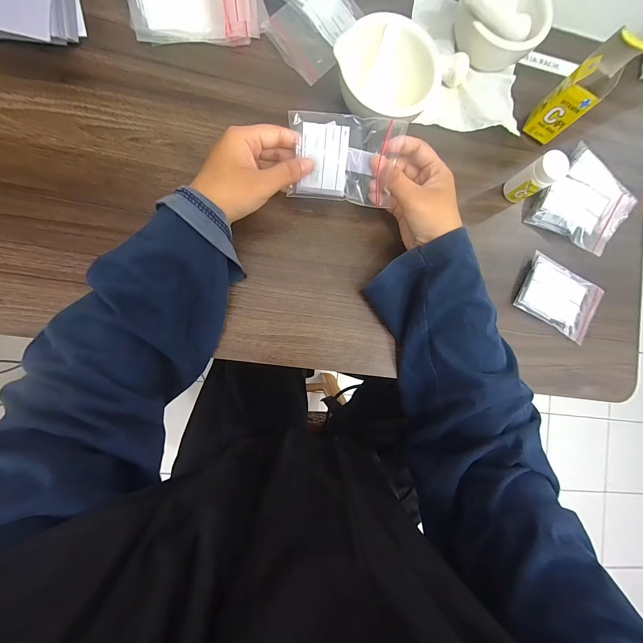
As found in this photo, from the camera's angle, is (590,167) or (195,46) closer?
(195,46)

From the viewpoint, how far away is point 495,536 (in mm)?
215

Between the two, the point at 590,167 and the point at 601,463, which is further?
the point at 601,463

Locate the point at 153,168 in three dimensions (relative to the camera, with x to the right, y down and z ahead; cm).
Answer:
(-16.0, -14.6, 27.1)

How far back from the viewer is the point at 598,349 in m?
0.334

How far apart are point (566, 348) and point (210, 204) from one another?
405mm

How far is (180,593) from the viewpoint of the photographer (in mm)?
173

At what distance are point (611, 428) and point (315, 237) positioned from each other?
166.5 cm

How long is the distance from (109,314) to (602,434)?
178.5cm

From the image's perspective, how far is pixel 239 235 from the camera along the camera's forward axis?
0.282 m

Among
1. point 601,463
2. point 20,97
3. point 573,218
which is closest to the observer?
point 20,97

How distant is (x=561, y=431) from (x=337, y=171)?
5.856 feet

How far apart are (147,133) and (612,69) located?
0.459m

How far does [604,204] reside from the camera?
32.6 centimetres

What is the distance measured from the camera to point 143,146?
10.63 inches

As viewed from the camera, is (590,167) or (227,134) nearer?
(227,134)

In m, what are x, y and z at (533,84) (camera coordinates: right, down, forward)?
(0.258, -0.289, 0.346)

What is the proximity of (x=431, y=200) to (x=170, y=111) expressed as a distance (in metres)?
0.264

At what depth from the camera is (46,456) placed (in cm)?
17.6

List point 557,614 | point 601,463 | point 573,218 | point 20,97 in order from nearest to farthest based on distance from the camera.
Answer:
point 557,614
point 20,97
point 573,218
point 601,463

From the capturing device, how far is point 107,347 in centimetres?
20.0

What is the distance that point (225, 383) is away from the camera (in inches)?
16.70

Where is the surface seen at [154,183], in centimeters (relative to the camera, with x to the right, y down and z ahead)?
(-15.8, -13.1, 26.9)
